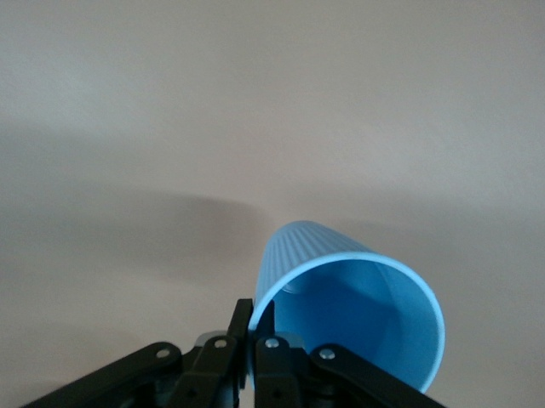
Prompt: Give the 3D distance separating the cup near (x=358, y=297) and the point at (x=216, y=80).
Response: 8.5in.

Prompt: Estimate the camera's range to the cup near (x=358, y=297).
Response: 8.5in.

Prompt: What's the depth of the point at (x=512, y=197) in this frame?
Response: 13.3in.

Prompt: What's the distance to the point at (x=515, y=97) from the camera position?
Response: 12.6in.

